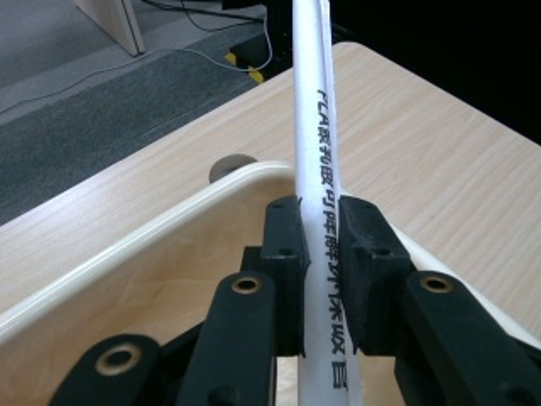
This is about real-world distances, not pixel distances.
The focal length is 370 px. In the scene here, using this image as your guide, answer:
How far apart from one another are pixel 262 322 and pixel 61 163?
131.2 cm

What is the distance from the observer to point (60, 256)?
29.0 centimetres

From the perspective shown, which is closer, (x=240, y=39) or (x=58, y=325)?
(x=58, y=325)

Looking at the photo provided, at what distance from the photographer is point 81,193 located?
32.4 cm

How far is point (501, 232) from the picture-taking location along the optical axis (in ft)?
0.967

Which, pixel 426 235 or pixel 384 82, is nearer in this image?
pixel 426 235

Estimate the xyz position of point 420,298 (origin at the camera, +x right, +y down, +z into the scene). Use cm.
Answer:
(2.8, 1.8, 6.6)

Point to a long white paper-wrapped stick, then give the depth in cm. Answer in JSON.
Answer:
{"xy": [322, 181], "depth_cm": 11.1}

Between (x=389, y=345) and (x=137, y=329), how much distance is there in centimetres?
10.9

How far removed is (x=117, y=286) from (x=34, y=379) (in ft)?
0.133

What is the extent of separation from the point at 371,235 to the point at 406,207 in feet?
0.808

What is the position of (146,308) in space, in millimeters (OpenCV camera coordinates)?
(-49, 42, 148)

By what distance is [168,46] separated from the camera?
1.543 meters

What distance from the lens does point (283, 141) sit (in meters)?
0.356

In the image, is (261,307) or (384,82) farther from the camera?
(384,82)

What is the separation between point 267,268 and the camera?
0.257 feet

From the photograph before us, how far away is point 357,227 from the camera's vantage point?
0.088 metres

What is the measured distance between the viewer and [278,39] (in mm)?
1391
